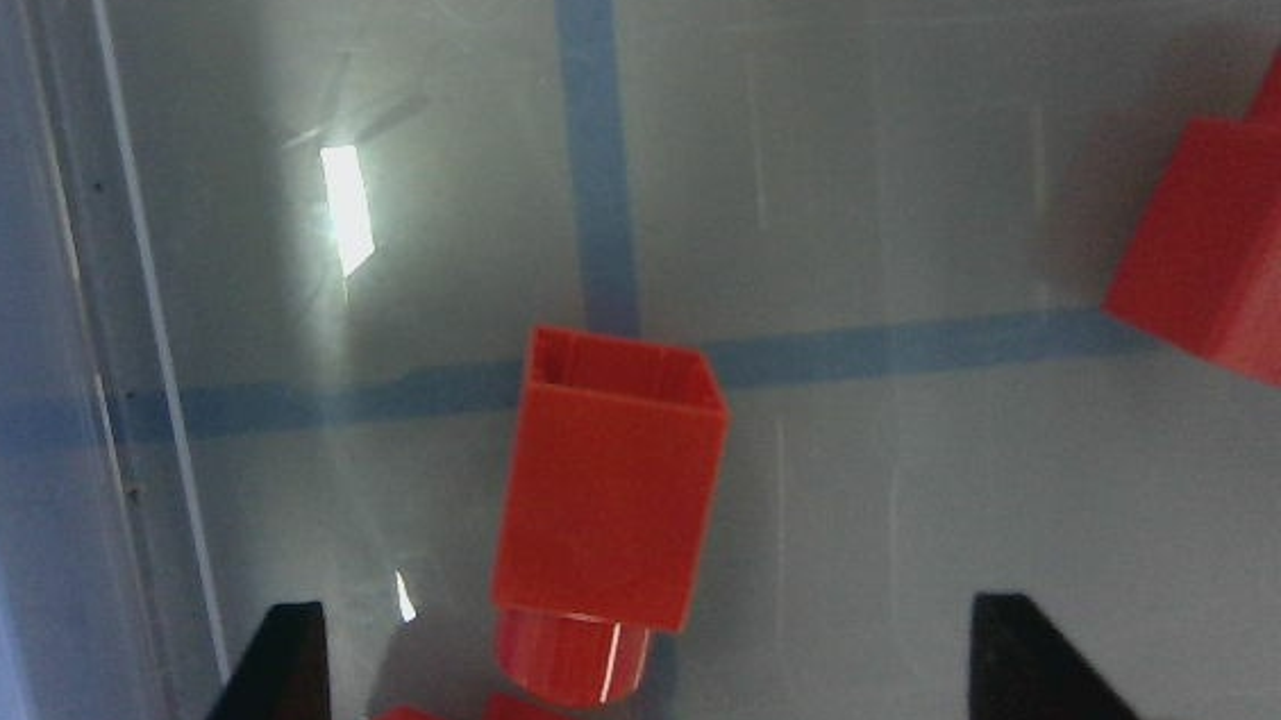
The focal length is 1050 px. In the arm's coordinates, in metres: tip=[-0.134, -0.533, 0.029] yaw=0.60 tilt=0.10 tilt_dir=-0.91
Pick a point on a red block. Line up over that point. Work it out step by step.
Red block: at (603, 503)
Going straight down, the gripper lands at: (639, 602)
Error right in the picture ≈ -0.005 m
Error up in the picture ≈ 0.016 m
Picture right, in the arm's axes = (cos(yaw), sin(yaw)) = (cos(0.60), sin(0.60)) = (0.825, 0.565)
Picture up, in the arm's axes = (-sin(yaw), cos(yaw)) = (-0.565, 0.825)
Move = error right · picture right + error up · picture up = -0.005 · (0.825, 0.565) + 0.016 · (-0.565, 0.825) = (-0.013, 0.010) m
Target = tip + move = (-0.134, -0.533) + (-0.013, 0.010) = (-0.147, -0.523) m
Distance to move = √((-0.013)² + 0.010²) = 0.016 m
Lined up before the move (within 0.02 m)? 0.016 < 0.02, so yes
